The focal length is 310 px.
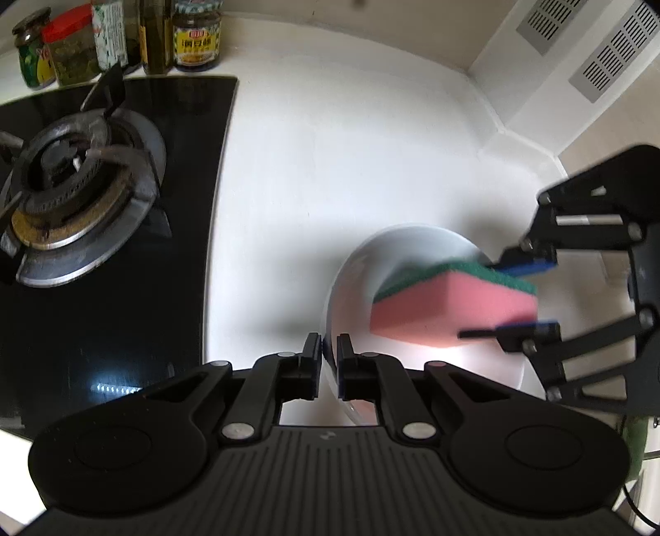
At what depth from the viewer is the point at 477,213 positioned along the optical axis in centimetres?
34.7

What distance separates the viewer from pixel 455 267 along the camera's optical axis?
147 mm

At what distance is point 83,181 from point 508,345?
1.021 ft

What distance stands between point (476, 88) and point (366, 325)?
0.448 meters

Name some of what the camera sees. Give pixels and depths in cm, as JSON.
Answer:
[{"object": "sponge", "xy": [450, 304], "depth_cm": 14.5}, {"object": "gas burner", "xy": [70, 194], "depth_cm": 17.0}]

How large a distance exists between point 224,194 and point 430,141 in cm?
27.8

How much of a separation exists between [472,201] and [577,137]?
27.1 centimetres

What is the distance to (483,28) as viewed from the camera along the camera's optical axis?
0.330m

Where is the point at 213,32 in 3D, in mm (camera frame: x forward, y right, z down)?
(272, -142, -287)

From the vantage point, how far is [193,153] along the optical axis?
0.260m

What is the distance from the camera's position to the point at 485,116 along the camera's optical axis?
1.275ft

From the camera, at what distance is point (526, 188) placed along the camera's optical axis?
41.6 cm

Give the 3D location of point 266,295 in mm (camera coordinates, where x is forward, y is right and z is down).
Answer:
(235, -50, 21)

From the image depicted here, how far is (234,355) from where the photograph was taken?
0.207 m

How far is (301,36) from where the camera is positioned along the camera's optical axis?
13.80 inches

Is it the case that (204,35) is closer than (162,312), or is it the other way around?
(162,312)

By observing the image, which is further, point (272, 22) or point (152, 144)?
point (272, 22)

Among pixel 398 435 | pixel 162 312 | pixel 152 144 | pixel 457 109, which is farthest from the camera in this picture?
pixel 457 109
